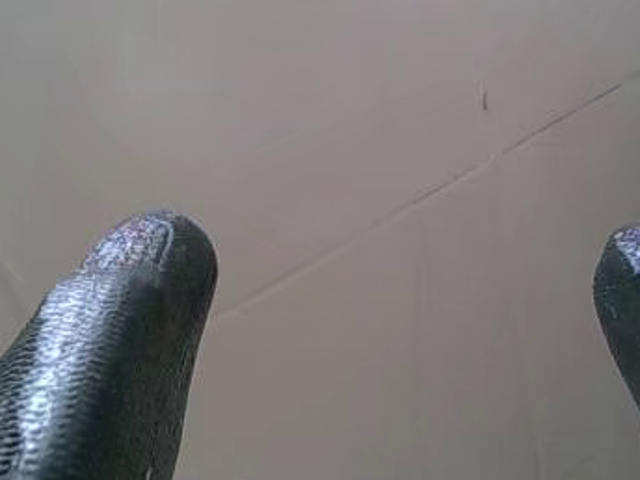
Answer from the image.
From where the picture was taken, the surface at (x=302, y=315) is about 31.3 centimeters away.
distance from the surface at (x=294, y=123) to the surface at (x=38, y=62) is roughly 9.0 centimeters
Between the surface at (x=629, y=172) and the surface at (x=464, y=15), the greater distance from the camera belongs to the surface at (x=629, y=172).
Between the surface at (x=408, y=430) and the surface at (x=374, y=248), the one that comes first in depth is the surface at (x=374, y=248).
